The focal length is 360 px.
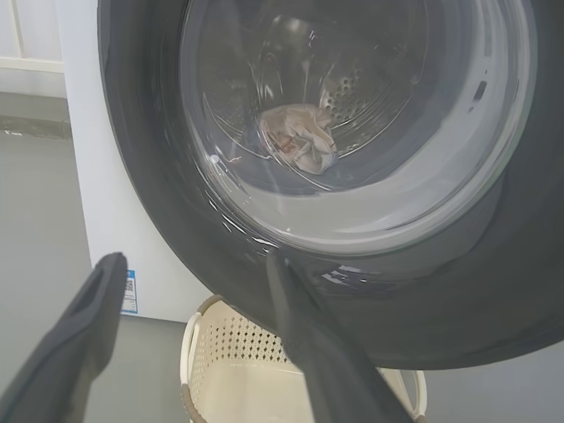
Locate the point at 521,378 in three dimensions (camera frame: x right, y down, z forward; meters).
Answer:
(0.472, 0.334, 0.796)

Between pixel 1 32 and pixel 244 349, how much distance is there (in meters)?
1.261

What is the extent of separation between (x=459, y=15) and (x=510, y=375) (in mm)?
705

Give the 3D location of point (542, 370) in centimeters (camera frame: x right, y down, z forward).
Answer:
(53.5, 33.3, 83.6)

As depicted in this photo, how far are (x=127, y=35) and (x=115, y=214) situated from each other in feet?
0.915

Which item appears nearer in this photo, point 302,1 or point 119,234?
point 302,1

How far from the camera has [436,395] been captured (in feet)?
2.271

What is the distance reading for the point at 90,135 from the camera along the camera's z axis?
46.7 centimetres

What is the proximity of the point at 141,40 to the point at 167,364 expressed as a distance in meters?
0.481

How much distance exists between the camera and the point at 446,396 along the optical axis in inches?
27.43

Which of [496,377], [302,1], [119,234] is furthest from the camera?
[496,377]

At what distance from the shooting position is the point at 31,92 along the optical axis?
117.4 centimetres

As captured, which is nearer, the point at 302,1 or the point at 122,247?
the point at 302,1

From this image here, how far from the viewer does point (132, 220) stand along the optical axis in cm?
54.5

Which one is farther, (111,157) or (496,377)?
(496,377)

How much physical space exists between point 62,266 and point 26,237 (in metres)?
0.134

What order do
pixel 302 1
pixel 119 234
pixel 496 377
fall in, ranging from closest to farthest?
pixel 302 1 < pixel 119 234 < pixel 496 377

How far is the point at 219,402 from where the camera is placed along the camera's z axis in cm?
54.8

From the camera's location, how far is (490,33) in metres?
0.418

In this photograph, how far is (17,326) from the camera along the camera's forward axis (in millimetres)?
529

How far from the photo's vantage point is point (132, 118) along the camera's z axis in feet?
1.373

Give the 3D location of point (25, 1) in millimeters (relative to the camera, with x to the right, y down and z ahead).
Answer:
(-793, -667, 994)

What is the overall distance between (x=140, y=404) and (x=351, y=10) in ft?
1.926
